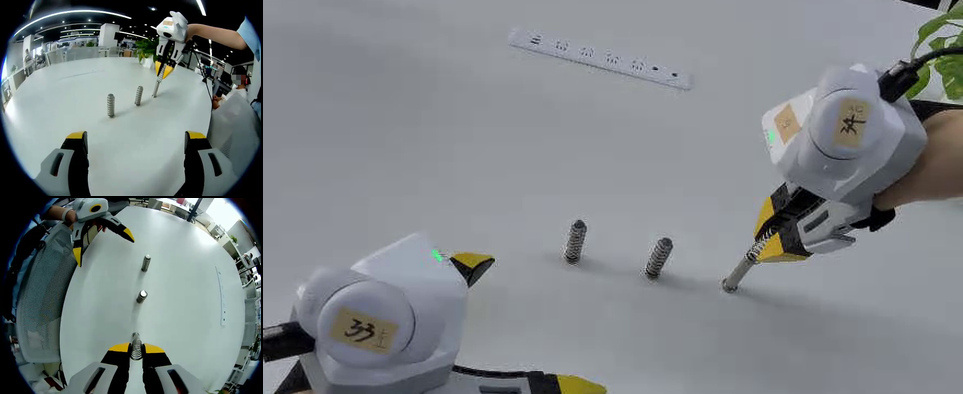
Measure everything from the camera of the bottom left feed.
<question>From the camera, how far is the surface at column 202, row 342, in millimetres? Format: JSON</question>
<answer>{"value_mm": 199}</answer>
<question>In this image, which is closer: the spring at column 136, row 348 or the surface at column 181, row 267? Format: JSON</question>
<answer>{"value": "spring at column 136, row 348"}</answer>
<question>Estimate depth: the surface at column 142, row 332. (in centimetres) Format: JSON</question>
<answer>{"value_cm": 19.8}</answer>
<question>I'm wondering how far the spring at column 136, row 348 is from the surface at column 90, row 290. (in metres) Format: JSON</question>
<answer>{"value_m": 0.183}</answer>
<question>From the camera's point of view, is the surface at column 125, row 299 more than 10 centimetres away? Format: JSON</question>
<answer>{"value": true}</answer>
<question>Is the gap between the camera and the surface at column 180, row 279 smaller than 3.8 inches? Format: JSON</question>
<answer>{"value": false}</answer>
